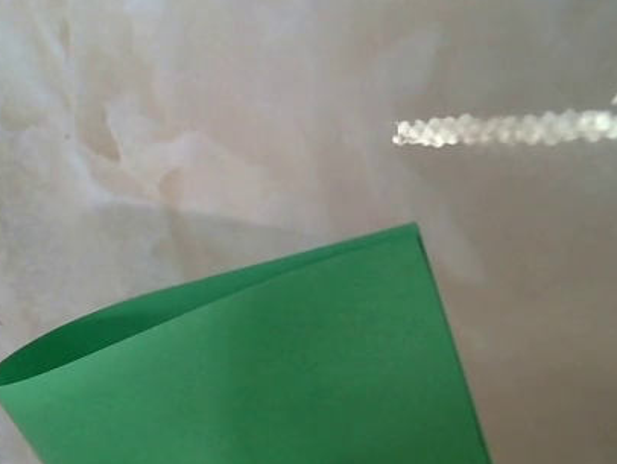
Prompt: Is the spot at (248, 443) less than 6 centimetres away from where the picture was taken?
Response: no

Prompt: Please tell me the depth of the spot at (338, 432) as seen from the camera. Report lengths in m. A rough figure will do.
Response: 0.08 metres

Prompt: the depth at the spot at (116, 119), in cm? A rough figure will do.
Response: 10 centimetres

